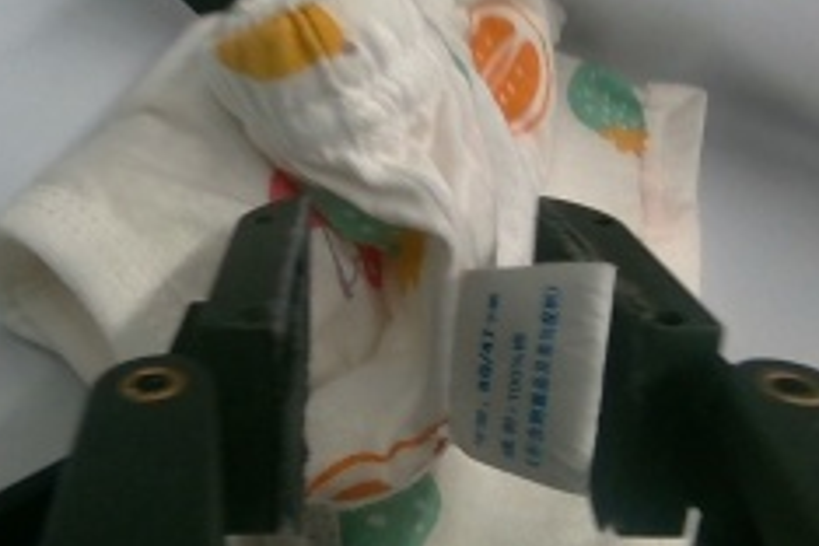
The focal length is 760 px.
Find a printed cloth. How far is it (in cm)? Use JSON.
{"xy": [404, 110], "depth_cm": 9.4}
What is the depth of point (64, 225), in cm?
10.4
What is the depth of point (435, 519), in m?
0.118
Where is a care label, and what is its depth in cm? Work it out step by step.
Location: (530, 365)
Edges: (515, 473), (541, 265)
Size in pixels = √((541 − 515)² + (473 − 265)²) = 210 px
Real size ≈ 2.3 cm
Depth = focal length × real size / size in pixels = 760 × 2.3 / 210 = 8.3 cm
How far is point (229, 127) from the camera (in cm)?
10.4
